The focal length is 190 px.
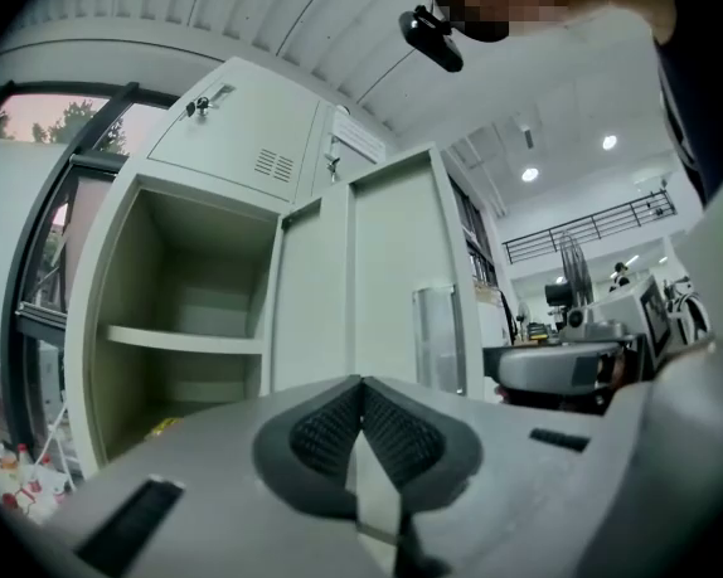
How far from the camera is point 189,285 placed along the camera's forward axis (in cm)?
47.2

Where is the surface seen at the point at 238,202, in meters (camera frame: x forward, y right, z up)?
(0.252, -0.193, 0.135)

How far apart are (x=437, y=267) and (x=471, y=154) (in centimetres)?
526.5

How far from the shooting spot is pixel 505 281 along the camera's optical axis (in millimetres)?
4615

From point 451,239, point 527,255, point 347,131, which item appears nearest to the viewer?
point 451,239

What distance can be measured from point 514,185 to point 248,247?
7.079m

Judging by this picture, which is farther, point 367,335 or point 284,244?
point 284,244

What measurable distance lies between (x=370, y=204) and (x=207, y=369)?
650 millimetres

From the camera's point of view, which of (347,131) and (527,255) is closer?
(347,131)

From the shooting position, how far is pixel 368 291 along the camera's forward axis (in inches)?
7.11

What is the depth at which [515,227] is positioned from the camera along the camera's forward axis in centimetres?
493.9

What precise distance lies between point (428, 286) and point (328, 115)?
58.2 centimetres

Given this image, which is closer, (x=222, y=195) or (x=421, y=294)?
(x=421, y=294)

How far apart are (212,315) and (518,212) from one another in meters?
7.505

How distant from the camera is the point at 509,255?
512.6 centimetres

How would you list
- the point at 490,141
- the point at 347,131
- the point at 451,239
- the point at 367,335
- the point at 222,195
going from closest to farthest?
the point at 451,239, the point at 367,335, the point at 222,195, the point at 347,131, the point at 490,141

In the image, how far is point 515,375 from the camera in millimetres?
95

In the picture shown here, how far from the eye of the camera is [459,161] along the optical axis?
145.86 inches

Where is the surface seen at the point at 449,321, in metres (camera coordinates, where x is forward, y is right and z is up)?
(0.131, 0.064, -0.024)

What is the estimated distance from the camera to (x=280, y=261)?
0.927ft

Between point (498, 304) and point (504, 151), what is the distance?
14.236 feet

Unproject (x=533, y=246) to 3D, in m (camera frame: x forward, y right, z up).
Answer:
(4.485, 5.189, 1.262)

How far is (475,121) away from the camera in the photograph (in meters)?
0.992
